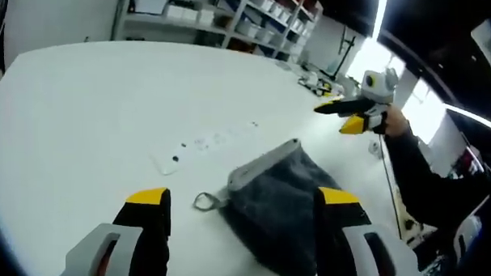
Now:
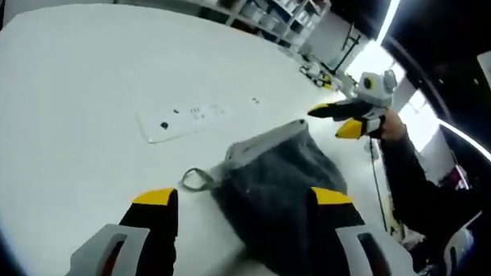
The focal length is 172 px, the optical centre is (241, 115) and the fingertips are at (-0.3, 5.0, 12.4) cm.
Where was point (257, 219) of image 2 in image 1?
[256, 231]
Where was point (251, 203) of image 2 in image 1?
[249, 219]
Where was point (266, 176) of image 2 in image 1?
[260, 195]
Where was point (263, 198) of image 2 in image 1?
[258, 213]
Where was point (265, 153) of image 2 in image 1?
[260, 175]
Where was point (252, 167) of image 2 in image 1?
[248, 189]
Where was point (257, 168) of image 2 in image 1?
[252, 190]
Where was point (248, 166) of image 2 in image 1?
[245, 188]
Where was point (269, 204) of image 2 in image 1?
[264, 218]
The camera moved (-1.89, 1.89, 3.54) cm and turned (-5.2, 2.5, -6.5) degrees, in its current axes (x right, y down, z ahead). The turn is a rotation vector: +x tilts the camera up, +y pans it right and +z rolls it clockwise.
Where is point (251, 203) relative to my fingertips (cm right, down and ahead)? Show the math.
In image 1: (249, 219)
Lens distortion: large, but it mostly cancels out here
With the camera's turn undone = (249, 219) rotated by (5.2, -2.5, 6.5) degrees = (231, 199)
Shift in x = 231 - 251 = -20 px
Pixels from centre = 231 - 241 = -10 px
Depth = (focal length * move right - pixels from centre * move ahead) / shift = (172 * (-1.89) - (-10) * 3.54) / (-20) = (-325.08 - (-35.4)) / (-20) = -289.68 / (-20) = 14.5 cm
Right of the camera ~ 0.9 cm
Down from the camera ~ 8.2 cm
From the fingertips = (right, down, depth) - fingertips = (0.9, 8.2, 14.5) - (-0.3, 5.0, 12.4) = (1.2, 3.2, 2.1) cm
Would closing now pinch that exact spot? no
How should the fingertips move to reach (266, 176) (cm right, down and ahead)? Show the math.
In image 1: (260, 195)
Lens distortion: small
With the camera's turn undone = (260, 195) rotated by (5.2, -2.5, 6.5) degrees = (244, 178)
Shift in x = 244 - 266 = -22 px
Pixels from centre = 244 - 241 = 3 px
Depth = (focal length * move right - pixels from centre * move ahead) / shift = (172 * (-1.89) - 3 * 3.54) / (-22) = (-325.08 - 10.62) / (-22) = -335.7 / (-22) = 15.3 cm
Right of the camera ~ 2.4 cm
Down from the camera ~ 5.7 cm
From the fingertips = (right, down, depth) - fingertips = (2.4, 5.7, 15.3) - (-0.3, 5.0, 12.4) = (2.7, 0.7, 2.9) cm
Would closing now pinch that exact spot? no
